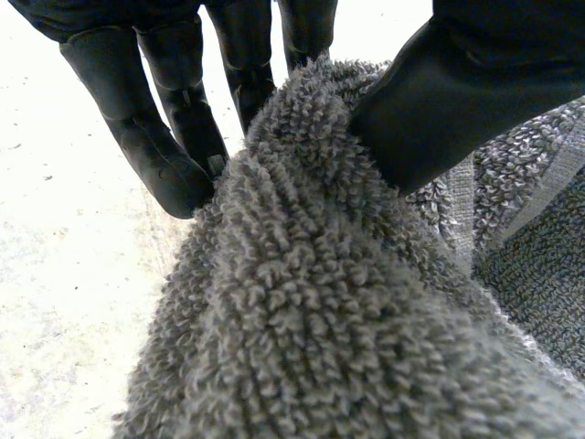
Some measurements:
Question: What is the distance between pixel x=84, y=421 and pixel x=66, y=235, measured point to point (inches)? Round it.
Answer: 10

Question: What is the distance between pixel x=12, y=358 and pixel x=68, y=143, measured point to point (inches)? Round it.
Answer: 12

Question: What is the distance between pixel x=60, y=209 and pixel x=81, y=179, measured point to point (inches)? Round it.
Answer: 2

Question: Give me the depth of pixel x=66, y=235. Give it in inches. Round it.
Answer: 21

Question: I'm trying to figure out if pixel x=12, y=358 or pixel x=81, y=179 is closer to the camera. Which?
Answer: pixel x=12, y=358

Question: How far away from the viewer does pixel x=60, y=209 sit (inches)? Round it.
Answer: 21

Question: Is pixel x=84, y=421 out past 40 inches from the camera? Yes or no?
Answer: no

